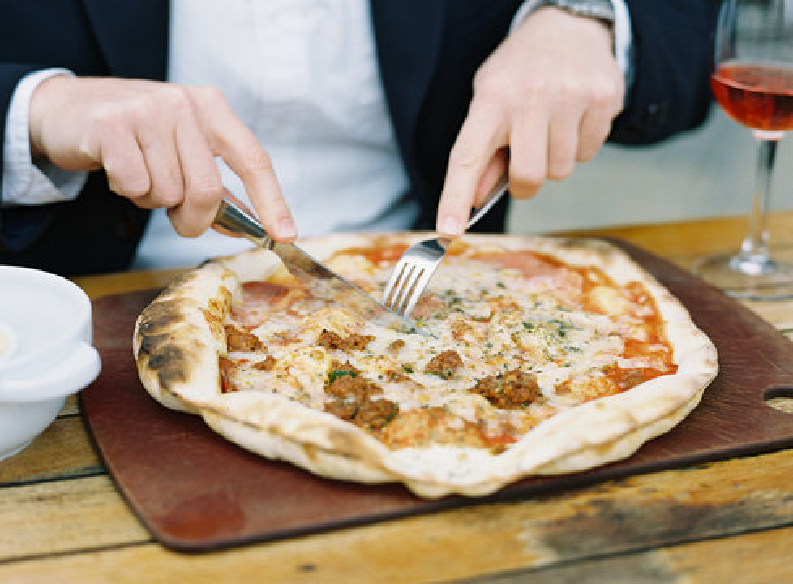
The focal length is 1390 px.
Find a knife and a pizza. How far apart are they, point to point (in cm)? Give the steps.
Knife: at (308, 268), depth: about 76.4 cm
Pizza: at (440, 370), depth: about 69.9 cm
Gap across the image: about 8.8 cm
Depth gap = 76.4 - 69.9 = 6.5 cm
Distance = sqrt(gap across the image^2 + depth gap^2) = sqrt(8.8^2 + 6.5^2) = 10.9 cm
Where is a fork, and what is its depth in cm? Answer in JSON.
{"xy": [427, 261], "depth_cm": 76.3}
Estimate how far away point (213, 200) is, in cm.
72.8
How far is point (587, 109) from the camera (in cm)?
80.8
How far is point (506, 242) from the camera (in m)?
0.860
